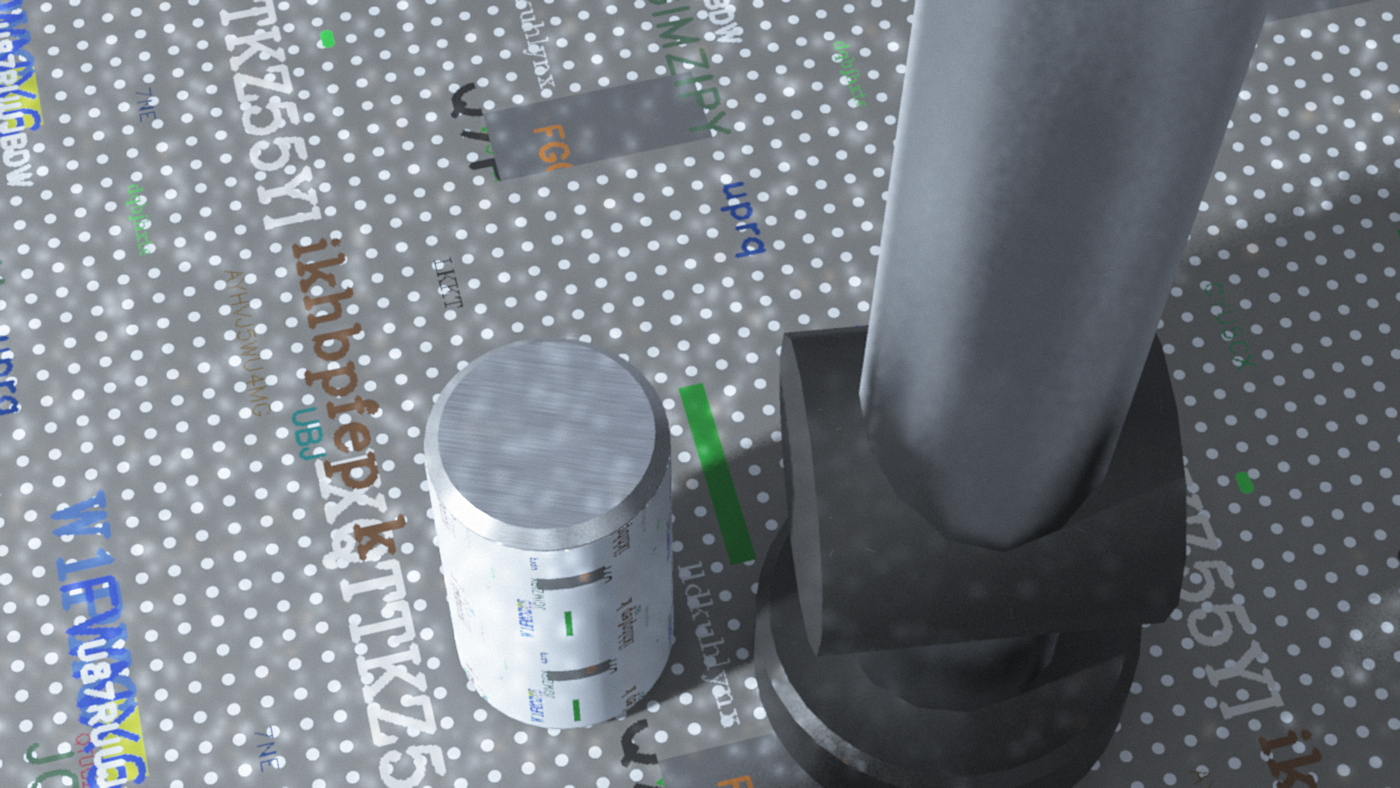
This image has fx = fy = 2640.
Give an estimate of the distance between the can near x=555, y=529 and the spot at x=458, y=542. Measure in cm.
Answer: 3.3
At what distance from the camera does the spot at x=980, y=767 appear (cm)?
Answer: 74.7
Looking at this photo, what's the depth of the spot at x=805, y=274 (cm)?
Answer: 87.6
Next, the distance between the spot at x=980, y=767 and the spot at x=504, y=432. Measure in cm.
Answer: 16.8
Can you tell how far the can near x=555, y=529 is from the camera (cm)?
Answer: 68.7
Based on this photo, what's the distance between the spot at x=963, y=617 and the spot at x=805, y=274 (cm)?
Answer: 22.1
